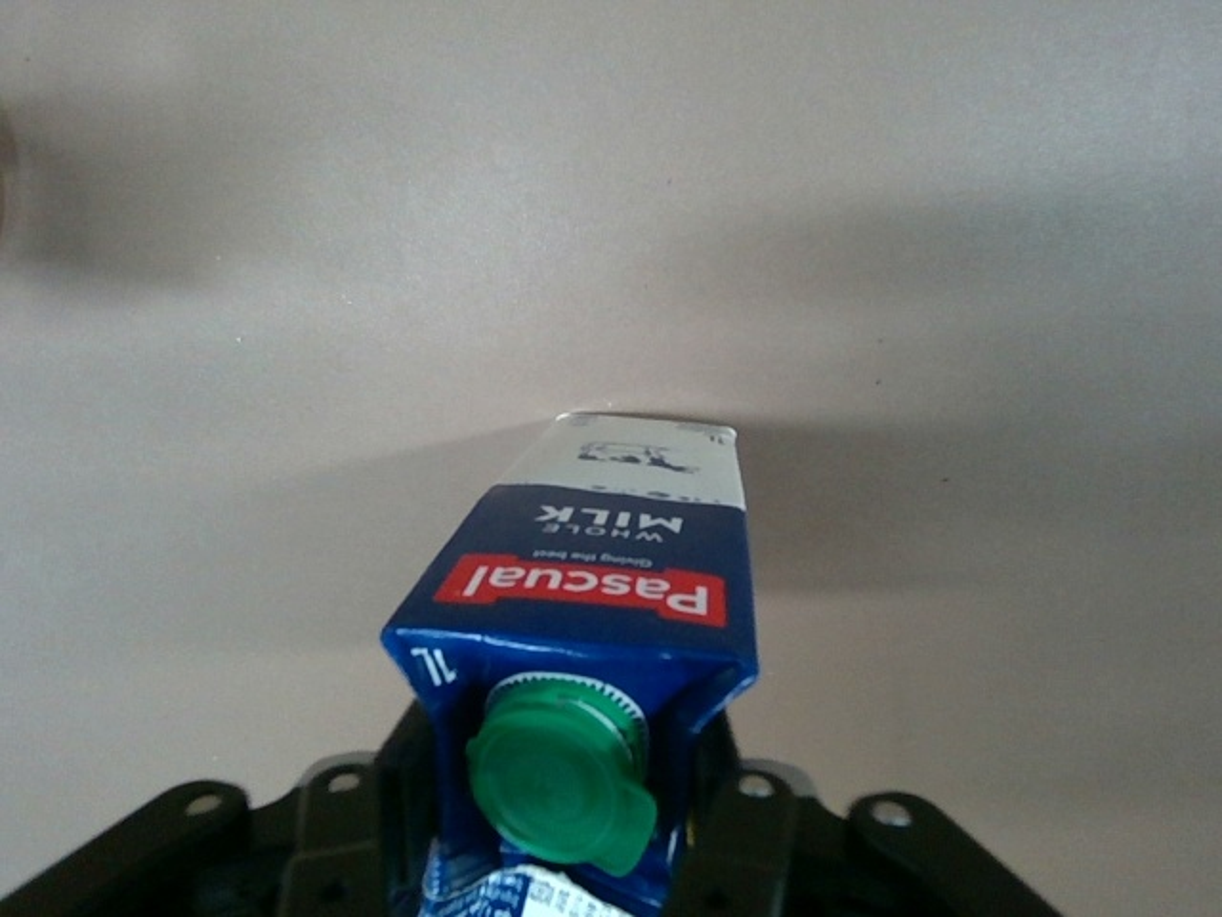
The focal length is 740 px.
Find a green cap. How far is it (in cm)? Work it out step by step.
Location: (558, 755)
Edges: (545, 858), (584, 679)
Size in pixels = √((584 − 545)² + (858 − 679)²) = 183 px
Physical size ≈ 3.3 cm
Distance = focal length × physical size ÷ size in pixels = 740 × 3.3 ÷ 183 = 13.3 cm
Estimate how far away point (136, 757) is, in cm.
39.0
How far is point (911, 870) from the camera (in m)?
0.094
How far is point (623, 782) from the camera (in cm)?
12.1
